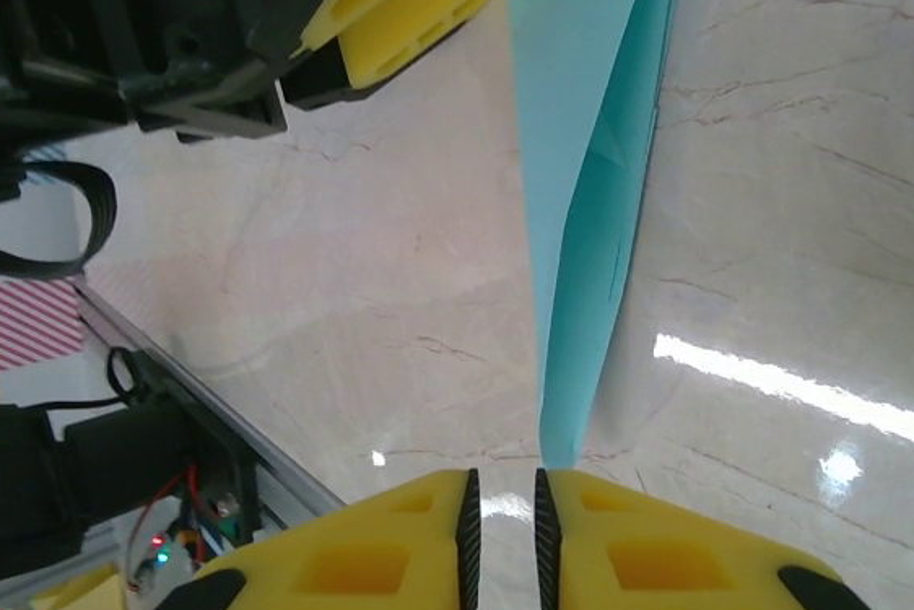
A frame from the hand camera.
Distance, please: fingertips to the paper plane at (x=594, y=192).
The paper plane at (x=594, y=192) is 8.0 cm away.

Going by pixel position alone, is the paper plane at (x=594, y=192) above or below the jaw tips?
The paper plane at (x=594, y=192) appears above the jaw tips in the 2D image.

